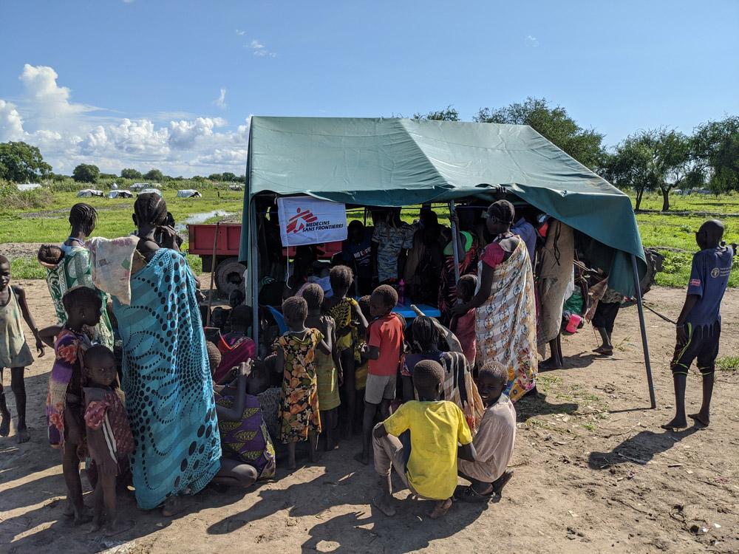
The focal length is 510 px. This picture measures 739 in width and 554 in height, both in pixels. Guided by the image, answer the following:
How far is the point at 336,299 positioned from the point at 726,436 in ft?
12.5

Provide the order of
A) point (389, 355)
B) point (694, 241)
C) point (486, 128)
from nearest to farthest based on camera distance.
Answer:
point (389, 355)
point (486, 128)
point (694, 241)

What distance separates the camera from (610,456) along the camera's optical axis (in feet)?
14.3

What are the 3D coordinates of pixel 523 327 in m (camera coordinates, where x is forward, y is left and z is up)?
(4.93, -1.49, -0.49)

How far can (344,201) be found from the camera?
5.14 metres

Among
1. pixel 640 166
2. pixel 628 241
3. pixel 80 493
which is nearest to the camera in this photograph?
pixel 80 493

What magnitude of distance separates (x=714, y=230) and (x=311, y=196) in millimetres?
3729

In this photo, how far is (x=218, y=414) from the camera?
3709 mm

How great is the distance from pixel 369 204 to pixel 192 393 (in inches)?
102

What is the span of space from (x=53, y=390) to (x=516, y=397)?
3858 mm

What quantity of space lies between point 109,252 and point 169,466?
1452mm

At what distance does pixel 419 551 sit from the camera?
125 inches

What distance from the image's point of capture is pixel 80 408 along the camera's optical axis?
321 centimetres

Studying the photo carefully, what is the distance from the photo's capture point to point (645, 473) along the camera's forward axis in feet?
13.4

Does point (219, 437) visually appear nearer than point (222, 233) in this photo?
Yes

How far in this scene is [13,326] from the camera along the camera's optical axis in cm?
464

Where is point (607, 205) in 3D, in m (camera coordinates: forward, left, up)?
(5.52, -2.57, 0.77)

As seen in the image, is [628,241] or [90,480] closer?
[90,480]

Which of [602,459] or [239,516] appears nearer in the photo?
[239,516]

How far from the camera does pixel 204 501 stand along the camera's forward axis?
3.65 m

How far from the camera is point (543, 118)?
116 feet

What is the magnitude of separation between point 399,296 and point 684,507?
146 inches

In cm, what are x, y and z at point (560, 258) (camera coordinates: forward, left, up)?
(595, -223, 22)
